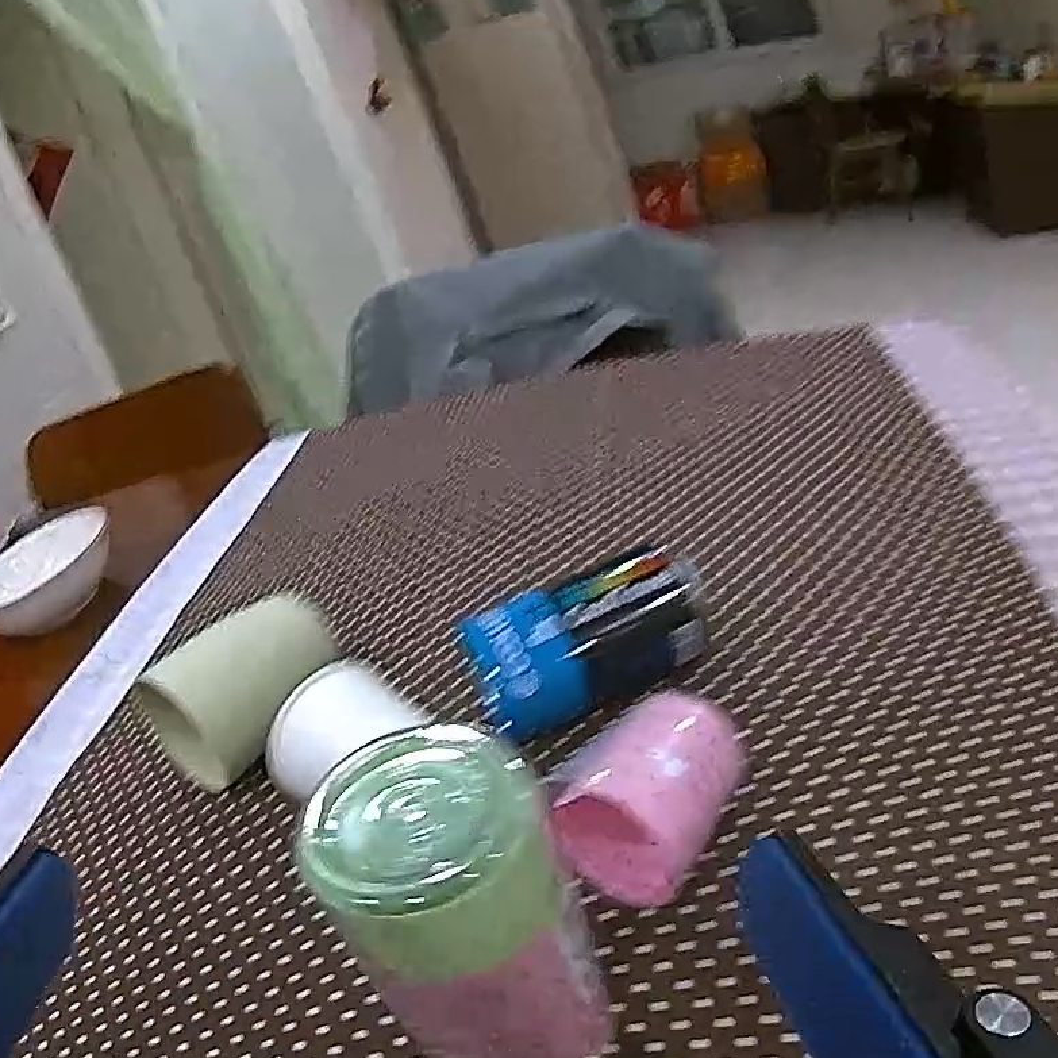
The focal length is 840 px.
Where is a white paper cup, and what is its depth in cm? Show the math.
Position in the image: (346, 706)
Edges: (266, 763), (390, 687)
Apparent span = √((390 - 266)² + (763 - 687)²) = 145 px
Actual span ≈ 6.8 cm
Depth = focal length × actual span / apparent span = 840 × 6.8 / 145 = 39.4 cm
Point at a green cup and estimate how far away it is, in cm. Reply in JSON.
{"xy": [211, 699], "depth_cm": 42.2}
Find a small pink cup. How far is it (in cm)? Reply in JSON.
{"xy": [639, 803], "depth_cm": 28.1}
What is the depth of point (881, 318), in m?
2.387
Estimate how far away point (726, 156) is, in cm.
391.9
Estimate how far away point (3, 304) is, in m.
1.388
